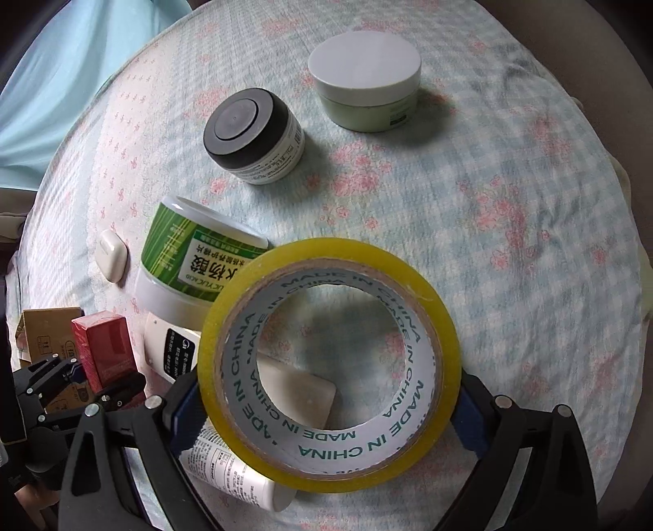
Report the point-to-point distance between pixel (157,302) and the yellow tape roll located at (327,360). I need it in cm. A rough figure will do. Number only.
11
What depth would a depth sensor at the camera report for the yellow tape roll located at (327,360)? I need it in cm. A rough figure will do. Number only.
16
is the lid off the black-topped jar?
No, the black lid is on the jar.
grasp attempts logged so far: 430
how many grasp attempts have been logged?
430 grasp attempts have been logged so far.
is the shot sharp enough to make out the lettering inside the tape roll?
Yes, the green lettering on the core is readable.
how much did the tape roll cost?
Can't tell from the photo.
